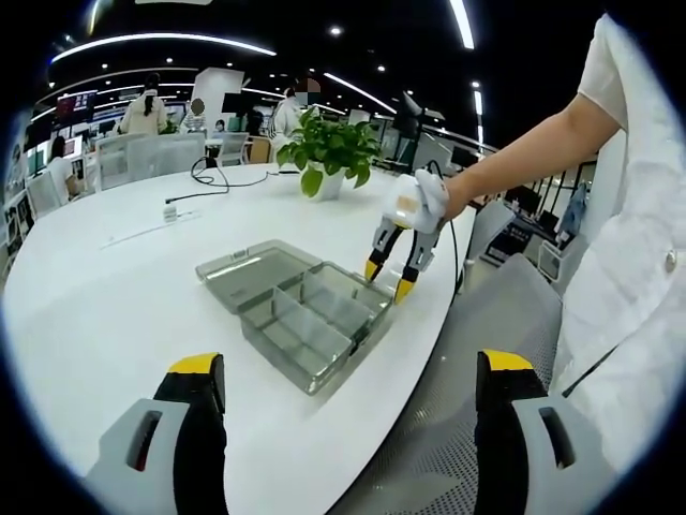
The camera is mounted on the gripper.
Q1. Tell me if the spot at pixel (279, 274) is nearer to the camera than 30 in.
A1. Yes

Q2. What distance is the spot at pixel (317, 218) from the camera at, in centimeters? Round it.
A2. 61 cm

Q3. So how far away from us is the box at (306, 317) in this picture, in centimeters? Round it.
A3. 24 cm

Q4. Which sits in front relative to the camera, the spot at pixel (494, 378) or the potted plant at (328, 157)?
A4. The spot at pixel (494, 378)

